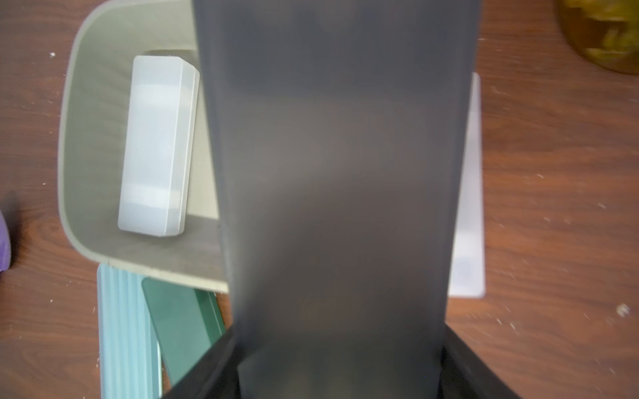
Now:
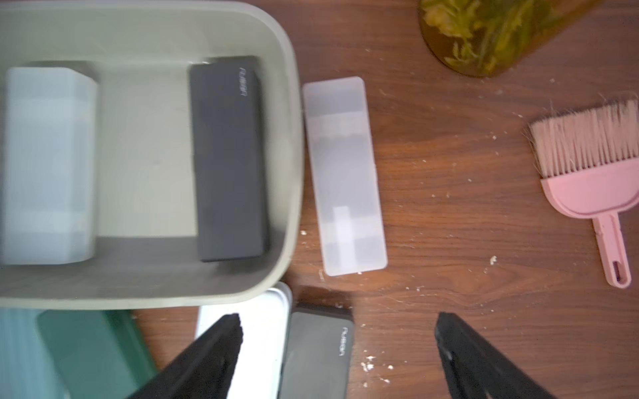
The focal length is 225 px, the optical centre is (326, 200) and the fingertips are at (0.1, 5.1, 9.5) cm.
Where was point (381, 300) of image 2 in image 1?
[465, 329]
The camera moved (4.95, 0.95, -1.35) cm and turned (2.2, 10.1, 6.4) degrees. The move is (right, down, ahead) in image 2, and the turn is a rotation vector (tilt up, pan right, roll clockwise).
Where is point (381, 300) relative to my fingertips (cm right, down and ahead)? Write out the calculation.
Match in image 1: (465, 329)
Lens distortion: small
Corrected for the turn = (465, 329) rotated by (-2.2, -10.1, -6.4) degrees = (430, 315)
Parallax in x = 430 - 381 = 49 px
Pixels from centre = 430 - 326 = 104 px
Depth = (focal length * move right - pixels from centre * move ahead) / parallax = (225 * 4.95 - 104 * (-1.35)) / 49 = (1113.75 - (-140.4)) / 49 = 1254.15 / 49 = 25.6 cm
Right of the camera: about 6.3 cm
Down from the camera: about 10.6 cm
Offset = (right, down, depth) - fingertips = (6.3, 10.6, 25.6) - (0.1, 5.1, 9.5) = (6.2, 5.5, 16.1) cm
Between the fingers? no
